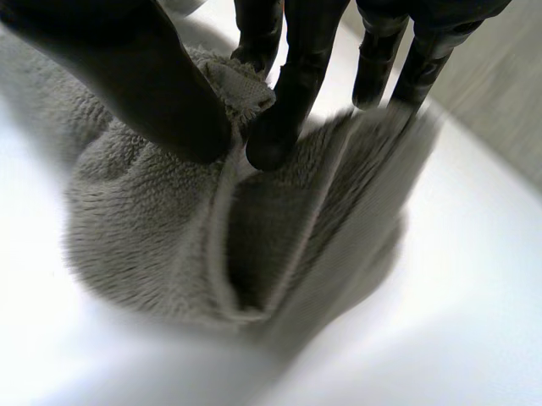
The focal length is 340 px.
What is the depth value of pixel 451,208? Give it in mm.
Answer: 432 millimetres
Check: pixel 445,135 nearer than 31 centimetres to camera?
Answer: no
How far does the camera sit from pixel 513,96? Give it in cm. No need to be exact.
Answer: 56 centimetres
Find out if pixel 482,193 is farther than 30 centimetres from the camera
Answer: yes
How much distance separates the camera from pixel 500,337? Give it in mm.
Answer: 343 millimetres
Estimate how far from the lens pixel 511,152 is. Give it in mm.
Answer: 575 millimetres
